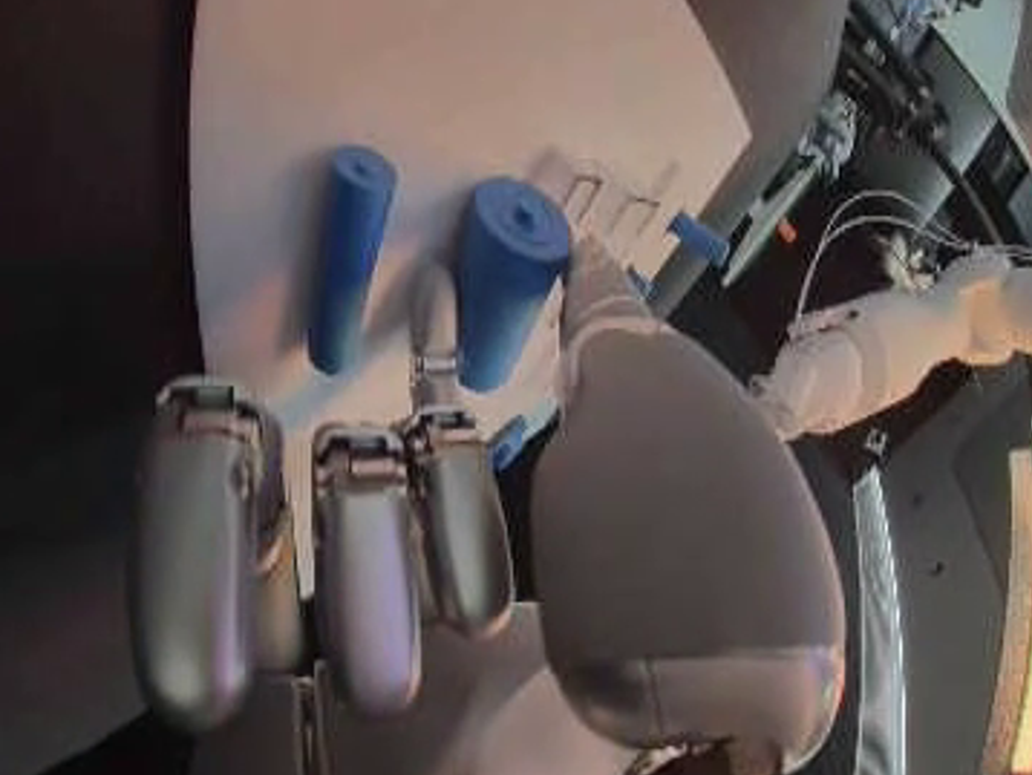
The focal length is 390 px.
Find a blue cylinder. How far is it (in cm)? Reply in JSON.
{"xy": [361, 191], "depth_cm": 7.1}
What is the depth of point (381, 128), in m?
0.08
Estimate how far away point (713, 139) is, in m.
0.22
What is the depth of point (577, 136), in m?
0.13
